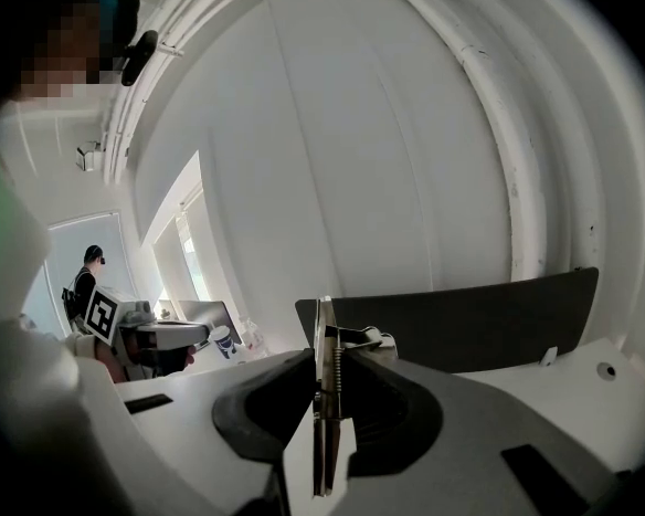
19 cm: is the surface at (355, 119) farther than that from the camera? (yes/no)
Yes.
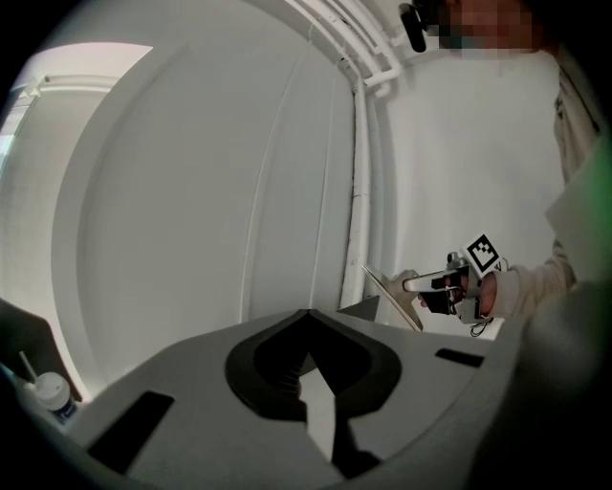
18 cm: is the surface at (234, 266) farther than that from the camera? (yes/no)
Yes.
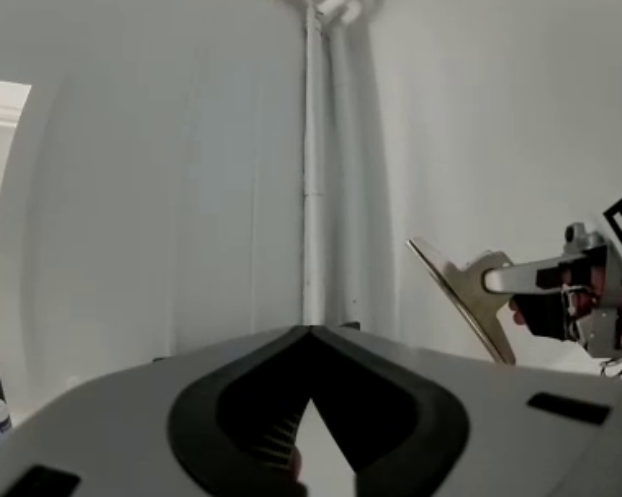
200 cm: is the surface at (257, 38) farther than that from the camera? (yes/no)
No.
